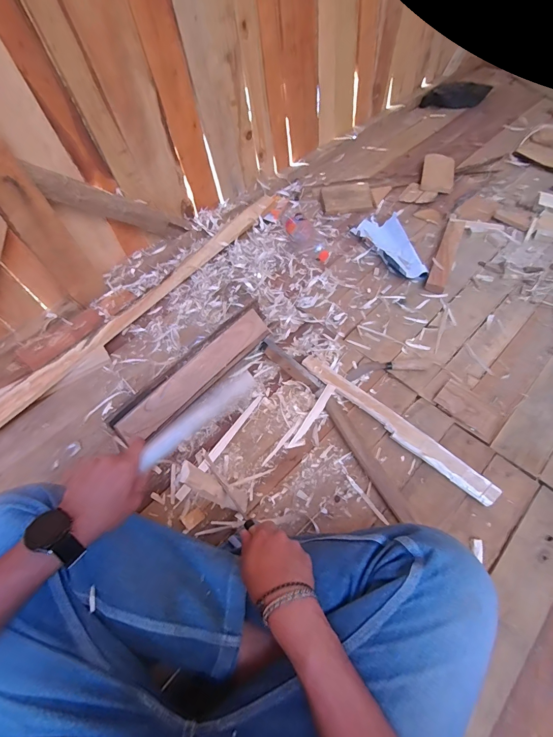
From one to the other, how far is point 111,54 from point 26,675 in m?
0.997

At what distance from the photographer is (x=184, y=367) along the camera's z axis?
0.734 meters

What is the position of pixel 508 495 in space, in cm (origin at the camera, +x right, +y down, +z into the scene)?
(42.3, 23.2, 63.6)

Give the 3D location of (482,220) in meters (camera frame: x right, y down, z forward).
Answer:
(0.604, -0.433, 1.021)

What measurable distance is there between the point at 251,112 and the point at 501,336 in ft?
2.943

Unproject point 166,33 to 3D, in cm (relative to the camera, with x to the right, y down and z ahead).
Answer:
(-23.1, -70.2, 73.0)

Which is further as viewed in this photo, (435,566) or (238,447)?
(238,447)

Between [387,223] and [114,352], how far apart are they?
2.733 feet

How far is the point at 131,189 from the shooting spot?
0.853m

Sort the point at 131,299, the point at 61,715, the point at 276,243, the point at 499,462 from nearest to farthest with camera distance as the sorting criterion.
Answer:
the point at 61,715 < the point at 499,462 < the point at 131,299 < the point at 276,243

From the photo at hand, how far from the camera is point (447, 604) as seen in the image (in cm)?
35.9

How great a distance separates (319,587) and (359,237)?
0.893m

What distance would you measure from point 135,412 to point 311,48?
111.6 centimetres

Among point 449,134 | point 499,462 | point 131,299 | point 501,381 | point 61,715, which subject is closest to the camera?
point 61,715

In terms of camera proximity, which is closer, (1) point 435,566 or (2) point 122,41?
(1) point 435,566

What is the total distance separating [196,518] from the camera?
63.6 cm

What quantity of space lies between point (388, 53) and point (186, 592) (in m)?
1.690

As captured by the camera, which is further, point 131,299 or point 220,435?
point 131,299

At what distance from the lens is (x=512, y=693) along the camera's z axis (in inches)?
19.54

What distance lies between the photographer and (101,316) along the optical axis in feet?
2.751

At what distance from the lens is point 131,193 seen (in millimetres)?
858

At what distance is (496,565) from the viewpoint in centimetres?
58.0

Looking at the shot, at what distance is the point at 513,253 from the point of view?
0.969 m
